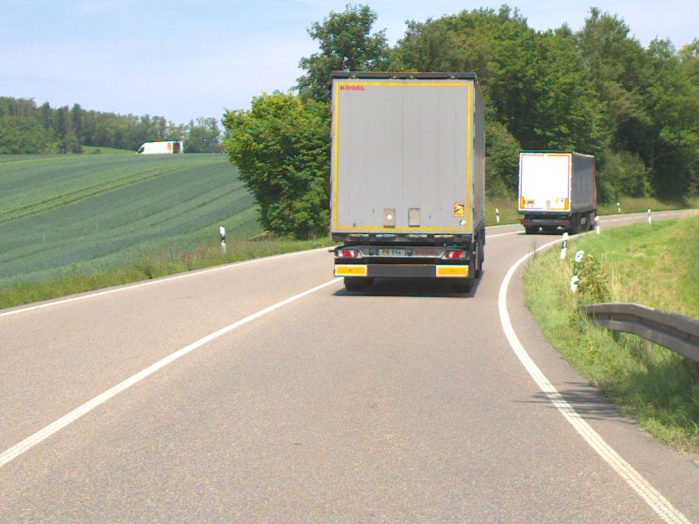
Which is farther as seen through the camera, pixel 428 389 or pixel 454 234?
pixel 454 234

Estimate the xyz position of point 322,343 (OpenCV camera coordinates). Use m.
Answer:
(-0.31, 0.94, 25.48)

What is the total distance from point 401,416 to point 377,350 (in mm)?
7828

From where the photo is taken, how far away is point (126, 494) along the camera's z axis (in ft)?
38.9

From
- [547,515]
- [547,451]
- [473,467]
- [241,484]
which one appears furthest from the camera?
[547,451]

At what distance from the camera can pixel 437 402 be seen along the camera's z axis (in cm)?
1774

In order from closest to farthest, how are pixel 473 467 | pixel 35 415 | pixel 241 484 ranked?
pixel 241 484 < pixel 473 467 < pixel 35 415

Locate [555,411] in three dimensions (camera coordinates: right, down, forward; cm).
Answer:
(161, 116, 1723)

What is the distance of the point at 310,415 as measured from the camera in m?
16.5

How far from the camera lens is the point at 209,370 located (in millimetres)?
20810

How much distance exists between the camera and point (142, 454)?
13807mm

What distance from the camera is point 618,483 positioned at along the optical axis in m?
12.5

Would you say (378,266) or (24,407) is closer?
(24,407)

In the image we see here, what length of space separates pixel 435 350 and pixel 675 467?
10954mm

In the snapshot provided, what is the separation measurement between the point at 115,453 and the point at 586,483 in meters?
3.07

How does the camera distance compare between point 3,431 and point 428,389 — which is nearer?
point 3,431

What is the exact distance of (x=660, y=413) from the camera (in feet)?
54.5

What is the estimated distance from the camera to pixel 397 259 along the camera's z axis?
39208 mm

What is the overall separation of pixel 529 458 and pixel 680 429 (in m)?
2.12

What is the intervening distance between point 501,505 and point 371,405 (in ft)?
19.6

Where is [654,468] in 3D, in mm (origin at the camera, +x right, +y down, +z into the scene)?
(1859, 1246, 13387)

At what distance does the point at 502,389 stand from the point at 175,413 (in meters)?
3.69

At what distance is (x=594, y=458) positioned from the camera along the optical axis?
13.7 meters
